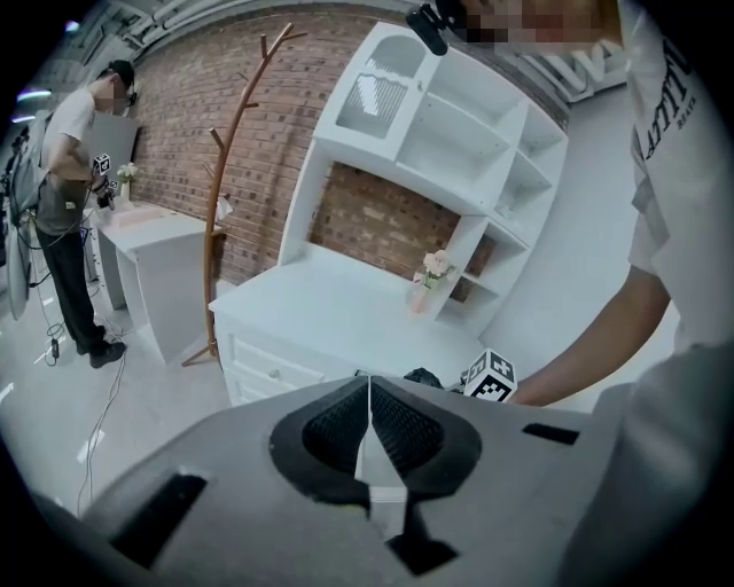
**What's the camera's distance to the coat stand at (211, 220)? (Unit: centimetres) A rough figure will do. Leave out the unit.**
49

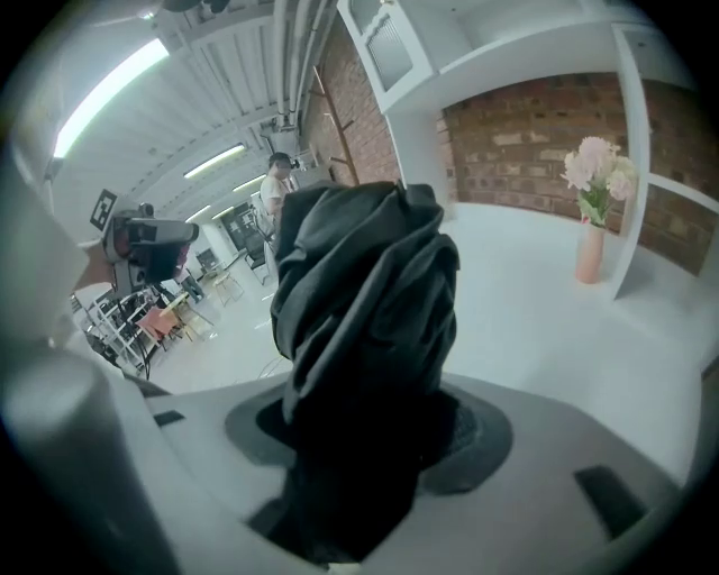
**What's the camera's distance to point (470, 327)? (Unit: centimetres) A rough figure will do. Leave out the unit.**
26

